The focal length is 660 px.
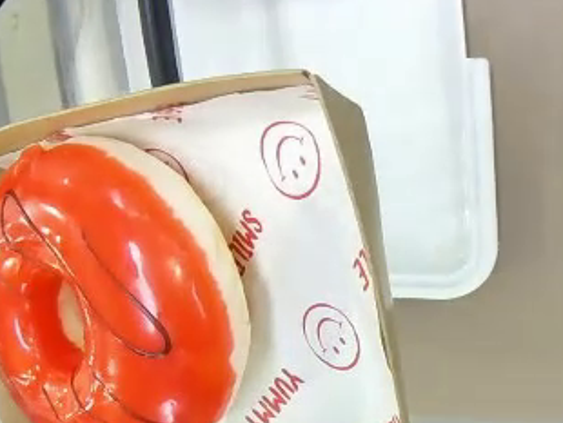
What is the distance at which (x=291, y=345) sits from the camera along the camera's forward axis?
6.34 inches

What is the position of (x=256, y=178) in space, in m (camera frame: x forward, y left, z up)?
(0.154, 0.006, 0.008)

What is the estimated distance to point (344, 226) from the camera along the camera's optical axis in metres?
0.146

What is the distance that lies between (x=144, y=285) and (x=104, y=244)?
0.013 meters

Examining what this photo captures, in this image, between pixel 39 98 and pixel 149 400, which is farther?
pixel 39 98

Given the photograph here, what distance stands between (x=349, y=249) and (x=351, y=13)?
361mm

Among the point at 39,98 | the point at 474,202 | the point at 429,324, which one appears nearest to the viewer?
the point at 474,202

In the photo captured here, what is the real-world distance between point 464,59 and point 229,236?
32.8 centimetres

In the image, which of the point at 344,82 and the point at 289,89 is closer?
the point at 289,89

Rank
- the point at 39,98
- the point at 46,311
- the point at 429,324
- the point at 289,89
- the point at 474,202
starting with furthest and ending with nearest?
the point at 39,98, the point at 429,324, the point at 474,202, the point at 46,311, the point at 289,89

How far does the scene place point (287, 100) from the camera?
144 millimetres

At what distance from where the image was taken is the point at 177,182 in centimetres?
15.3

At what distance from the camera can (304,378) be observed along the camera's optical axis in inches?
6.39

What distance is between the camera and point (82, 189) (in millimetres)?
147

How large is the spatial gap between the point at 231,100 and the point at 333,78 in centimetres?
35.1

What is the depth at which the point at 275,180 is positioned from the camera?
0.152m

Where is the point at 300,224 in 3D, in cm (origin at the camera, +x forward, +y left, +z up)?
(15.2, -0.4, -0.3)

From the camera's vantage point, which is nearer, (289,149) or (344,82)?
(289,149)

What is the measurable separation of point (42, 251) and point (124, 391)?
40 millimetres

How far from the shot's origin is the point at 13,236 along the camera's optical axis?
160 mm

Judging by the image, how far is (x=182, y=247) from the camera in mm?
142

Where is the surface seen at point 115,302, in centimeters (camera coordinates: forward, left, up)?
(14.2, 3.7, -1.9)
